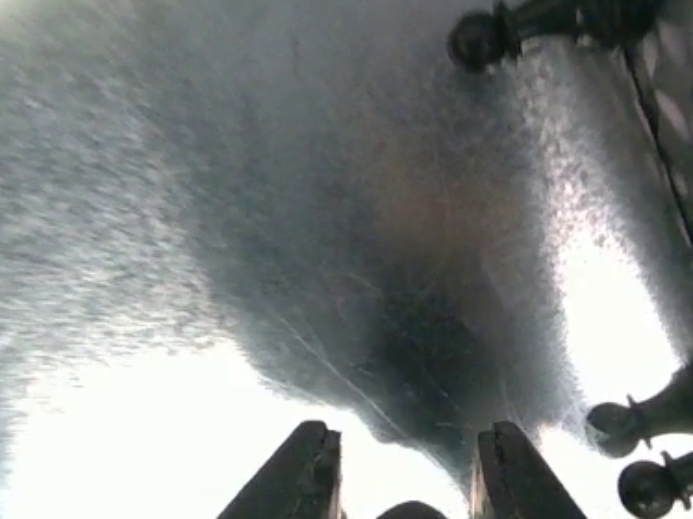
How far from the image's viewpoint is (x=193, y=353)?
117mm

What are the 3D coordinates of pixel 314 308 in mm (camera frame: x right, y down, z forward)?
(-5, 7, 114)

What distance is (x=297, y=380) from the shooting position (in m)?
0.116

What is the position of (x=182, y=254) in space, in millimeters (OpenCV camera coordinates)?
(-25, -1, 114)

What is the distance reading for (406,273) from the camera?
0.363 ft

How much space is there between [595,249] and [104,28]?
80 millimetres

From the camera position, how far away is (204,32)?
10.7 centimetres

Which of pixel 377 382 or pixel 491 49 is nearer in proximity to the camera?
pixel 491 49

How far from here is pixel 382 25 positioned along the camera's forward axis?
10.4 cm

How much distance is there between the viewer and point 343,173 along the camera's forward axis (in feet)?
0.357

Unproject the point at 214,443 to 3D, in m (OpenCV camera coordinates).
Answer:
(-0.021, 0.029, 0.120)

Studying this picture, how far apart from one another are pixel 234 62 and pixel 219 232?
1.02 inches

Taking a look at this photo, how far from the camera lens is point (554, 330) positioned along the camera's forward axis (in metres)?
0.110

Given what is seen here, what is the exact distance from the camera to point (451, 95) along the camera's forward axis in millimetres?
104

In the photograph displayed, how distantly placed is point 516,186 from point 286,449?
0.051 metres

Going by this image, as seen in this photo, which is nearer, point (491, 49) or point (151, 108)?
point (491, 49)

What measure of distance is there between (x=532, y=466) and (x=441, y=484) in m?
0.044

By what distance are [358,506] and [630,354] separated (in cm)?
4.9

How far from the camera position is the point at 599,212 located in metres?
0.105

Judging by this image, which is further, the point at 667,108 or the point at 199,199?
the point at 199,199

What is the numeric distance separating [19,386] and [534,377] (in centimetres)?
8.2
